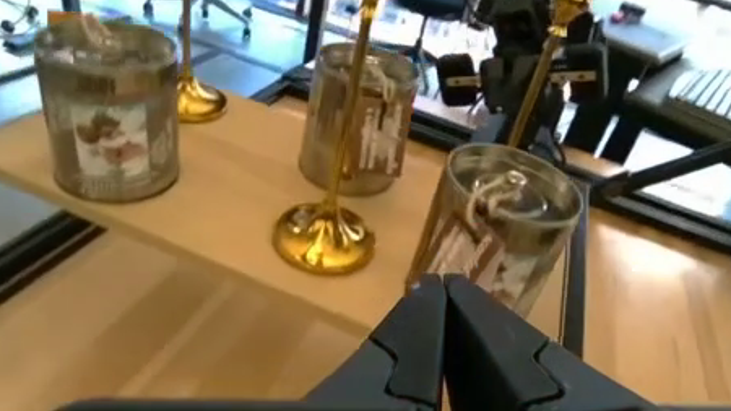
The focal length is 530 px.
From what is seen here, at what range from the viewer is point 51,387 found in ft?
1.26

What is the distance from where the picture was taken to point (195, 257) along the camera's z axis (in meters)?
0.32

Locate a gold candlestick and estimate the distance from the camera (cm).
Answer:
(328,224), 33.3 cm

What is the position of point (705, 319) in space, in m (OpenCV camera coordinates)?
(0.400, 0.134, 0.595)

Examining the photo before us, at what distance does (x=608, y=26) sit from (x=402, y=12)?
2.37m

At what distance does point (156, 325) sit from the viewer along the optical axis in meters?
0.45

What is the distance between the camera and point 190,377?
1.355ft

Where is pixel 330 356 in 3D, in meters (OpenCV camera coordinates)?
(-0.029, 0.130, 0.453)

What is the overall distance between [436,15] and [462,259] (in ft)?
9.71

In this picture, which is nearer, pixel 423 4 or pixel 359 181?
pixel 359 181

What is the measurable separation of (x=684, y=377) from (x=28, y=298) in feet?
2.00

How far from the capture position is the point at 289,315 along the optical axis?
1.581ft

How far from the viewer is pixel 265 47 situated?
10.296 ft

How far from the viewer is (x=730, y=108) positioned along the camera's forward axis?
0.99 metres

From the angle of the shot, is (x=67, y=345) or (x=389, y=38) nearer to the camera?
(x=67, y=345)

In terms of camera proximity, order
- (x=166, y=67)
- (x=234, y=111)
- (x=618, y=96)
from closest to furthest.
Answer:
(x=166, y=67) < (x=234, y=111) < (x=618, y=96)

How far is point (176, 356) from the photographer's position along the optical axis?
16.75 inches

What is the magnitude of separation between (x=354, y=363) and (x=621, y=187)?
29.56 inches
